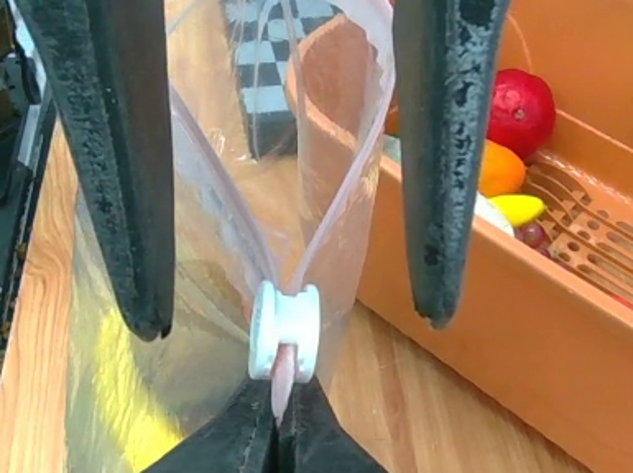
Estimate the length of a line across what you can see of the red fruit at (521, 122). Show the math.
Real span ≈ 6.4 cm
Opposite edges: (517, 153), (529, 72)
Apparent span = sqrt((529 - 517)^2 + (153 - 72)^2) = 82 px
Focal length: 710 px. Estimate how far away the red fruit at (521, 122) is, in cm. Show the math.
Depth = focal length * real span / apparent span = 710 * 6.4 / 82 = 55.4 cm
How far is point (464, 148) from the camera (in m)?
0.089
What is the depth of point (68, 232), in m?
0.559
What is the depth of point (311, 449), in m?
0.099
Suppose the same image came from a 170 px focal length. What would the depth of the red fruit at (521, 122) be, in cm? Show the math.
Depth = focal length * real span / apparent span = 170 * 6.4 / 82 = 13.3 cm
